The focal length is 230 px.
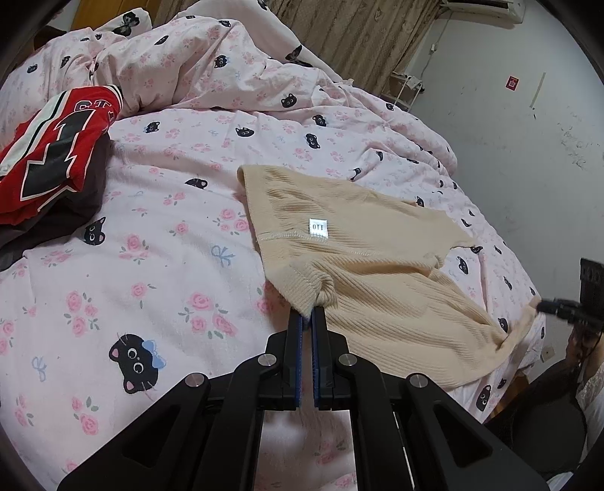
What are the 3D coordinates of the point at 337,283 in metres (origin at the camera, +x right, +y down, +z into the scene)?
(0.024, 0.018, 0.156)

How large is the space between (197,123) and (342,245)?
1.048 ft

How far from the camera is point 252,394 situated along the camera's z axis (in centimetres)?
6.1

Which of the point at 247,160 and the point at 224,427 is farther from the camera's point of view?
the point at 247,160

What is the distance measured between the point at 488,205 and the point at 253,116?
1.49 metres

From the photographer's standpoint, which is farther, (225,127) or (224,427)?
(225,127)

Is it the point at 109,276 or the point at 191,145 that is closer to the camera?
the point at 109,276

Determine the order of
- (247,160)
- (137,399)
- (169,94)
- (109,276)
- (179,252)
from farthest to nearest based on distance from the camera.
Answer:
(169,94)
(247,160)
(179,252)
(109,276)
(137,399)

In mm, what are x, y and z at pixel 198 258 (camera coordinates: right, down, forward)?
(-70, 2, 147)

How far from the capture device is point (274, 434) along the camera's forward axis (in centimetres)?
9.2

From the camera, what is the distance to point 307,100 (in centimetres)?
40.0

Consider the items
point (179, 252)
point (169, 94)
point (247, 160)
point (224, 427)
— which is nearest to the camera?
point (224, 427)

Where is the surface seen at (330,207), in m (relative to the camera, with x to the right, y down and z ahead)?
(0.029, -0.051, 0.237)

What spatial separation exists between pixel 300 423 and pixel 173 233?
5.98 inches

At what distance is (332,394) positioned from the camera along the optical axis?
0.07 metres

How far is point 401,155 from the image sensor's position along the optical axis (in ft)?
1.64

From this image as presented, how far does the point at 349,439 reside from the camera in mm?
101

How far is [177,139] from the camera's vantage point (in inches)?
11.19

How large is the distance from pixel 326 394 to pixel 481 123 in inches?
73.57

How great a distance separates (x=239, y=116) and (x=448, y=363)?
1.484 ft

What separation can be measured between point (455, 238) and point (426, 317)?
0.872 feet

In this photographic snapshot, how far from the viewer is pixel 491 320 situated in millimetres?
217

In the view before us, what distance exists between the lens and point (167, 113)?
309 millimetres
